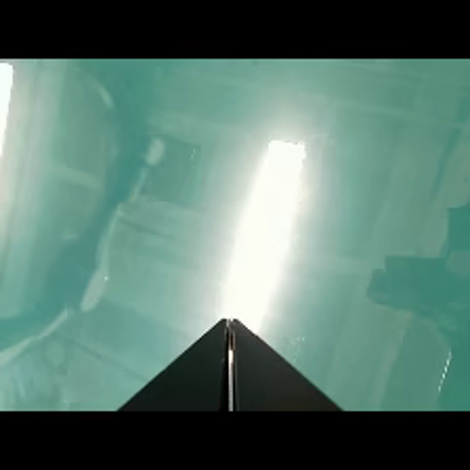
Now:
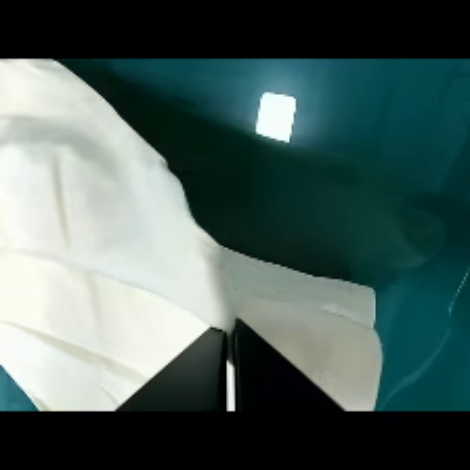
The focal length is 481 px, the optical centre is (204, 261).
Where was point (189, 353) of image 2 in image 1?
on the gripper
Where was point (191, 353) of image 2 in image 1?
on the gripper
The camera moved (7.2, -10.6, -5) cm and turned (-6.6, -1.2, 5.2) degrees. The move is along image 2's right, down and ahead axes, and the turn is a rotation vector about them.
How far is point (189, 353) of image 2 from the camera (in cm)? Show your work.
Match in image 1: it moves with the camera, so can't triangulate
Estimated depth ~ 13.6 cm
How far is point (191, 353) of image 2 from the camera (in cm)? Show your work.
Match in image 1: it moves with the camera, so can't triangulate
Estimated depth ~ 13.6 cm
